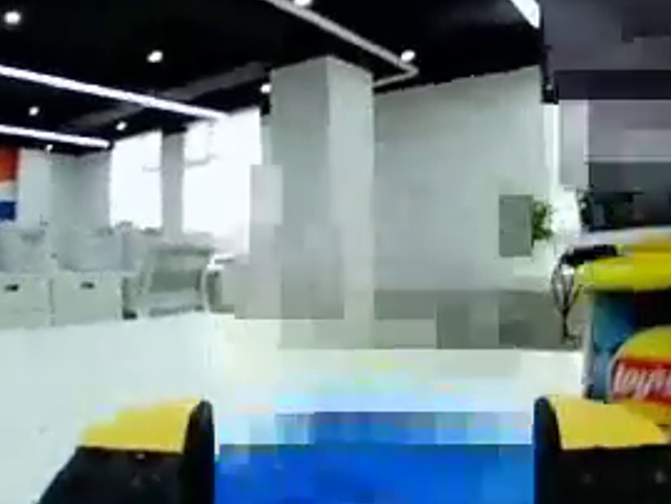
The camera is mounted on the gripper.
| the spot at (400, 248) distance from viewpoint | 5.2 metres |
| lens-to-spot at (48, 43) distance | 4.2 metres |
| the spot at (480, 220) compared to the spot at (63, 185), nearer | the spot at (480, 220) |
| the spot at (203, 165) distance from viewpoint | 6.2 metres |
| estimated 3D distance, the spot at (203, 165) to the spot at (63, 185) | 2.4 metres |
